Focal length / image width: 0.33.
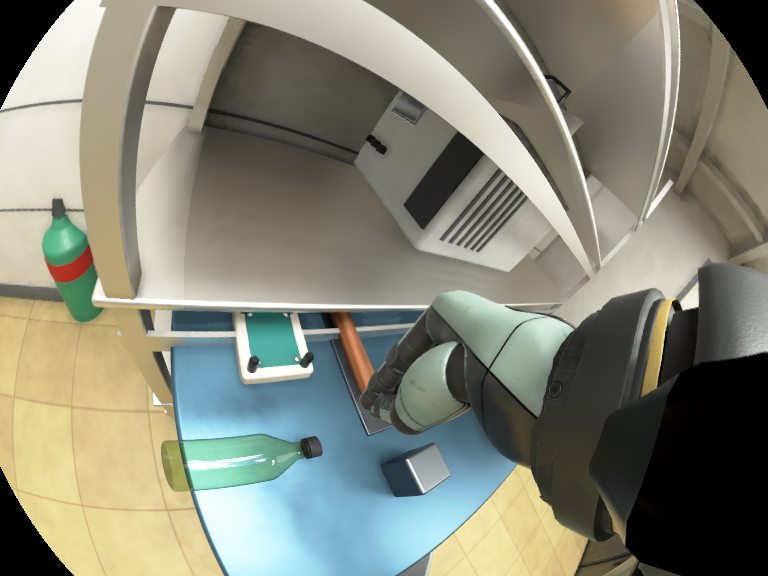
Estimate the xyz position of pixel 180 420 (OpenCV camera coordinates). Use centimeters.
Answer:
(-28.9, 18.8, 24.6)

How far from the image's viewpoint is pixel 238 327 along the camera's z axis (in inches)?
14.57

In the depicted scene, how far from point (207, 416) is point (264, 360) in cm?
13.1

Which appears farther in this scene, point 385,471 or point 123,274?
point 385,471

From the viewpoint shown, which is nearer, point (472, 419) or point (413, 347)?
point (413, 347)

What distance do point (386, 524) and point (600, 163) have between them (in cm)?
232.7

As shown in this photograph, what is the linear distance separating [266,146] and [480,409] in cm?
89.7

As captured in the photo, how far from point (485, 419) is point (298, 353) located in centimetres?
39.0

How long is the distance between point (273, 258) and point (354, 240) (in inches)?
8.67

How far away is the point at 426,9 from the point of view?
0.17 m

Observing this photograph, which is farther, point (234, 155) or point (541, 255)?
point (541, 255)

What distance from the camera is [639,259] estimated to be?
68.17 inches

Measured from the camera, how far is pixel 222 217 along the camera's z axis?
15.28 inches

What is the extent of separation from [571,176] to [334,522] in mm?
805

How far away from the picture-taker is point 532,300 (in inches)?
44.51

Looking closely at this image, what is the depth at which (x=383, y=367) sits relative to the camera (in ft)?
0.52

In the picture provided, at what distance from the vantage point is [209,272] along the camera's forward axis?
307 millimetres

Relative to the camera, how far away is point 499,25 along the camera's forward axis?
13.2 centimetres

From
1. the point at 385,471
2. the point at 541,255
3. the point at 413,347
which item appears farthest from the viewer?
the point at 541,255

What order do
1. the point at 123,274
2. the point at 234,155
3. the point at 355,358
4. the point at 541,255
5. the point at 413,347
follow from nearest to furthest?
1. the point at 413,347
2. the point at 123,274
3. the point at 355,358
4. the point at 234,155
5. the point at 541,255

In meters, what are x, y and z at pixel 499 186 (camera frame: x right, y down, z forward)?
(0.292, -0.256, 0.564)

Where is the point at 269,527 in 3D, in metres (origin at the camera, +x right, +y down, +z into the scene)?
(-0.156, 0.326, 0.212)

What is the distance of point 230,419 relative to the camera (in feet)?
0.97
